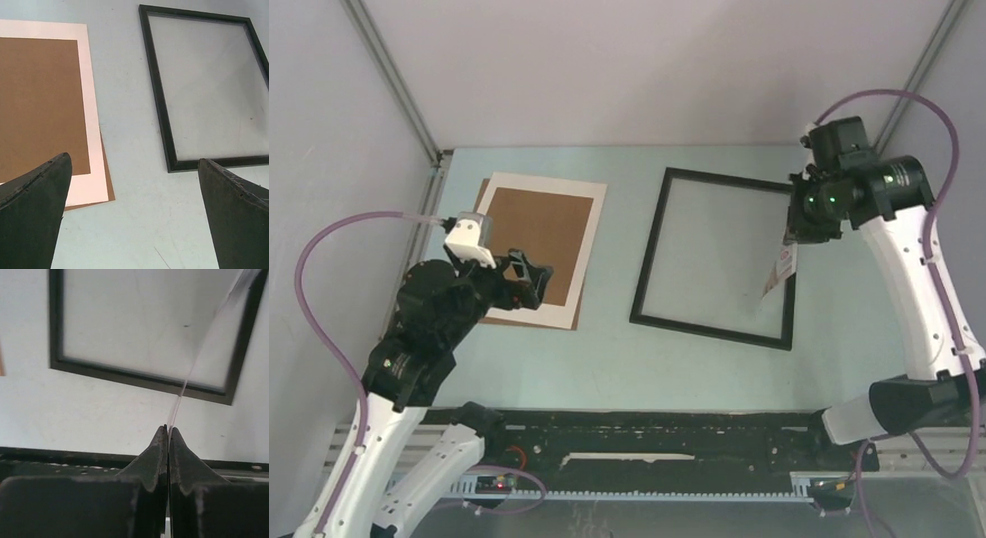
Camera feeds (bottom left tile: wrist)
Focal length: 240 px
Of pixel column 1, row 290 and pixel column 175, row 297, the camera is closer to pixel column 175, row 297.
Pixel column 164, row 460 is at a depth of 9 centimetres.
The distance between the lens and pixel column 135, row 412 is 47 centimetres.
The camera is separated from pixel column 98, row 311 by 42 centimetres.
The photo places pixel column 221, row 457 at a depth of 45 centimetres.
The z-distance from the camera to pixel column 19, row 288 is 45 centimetres.
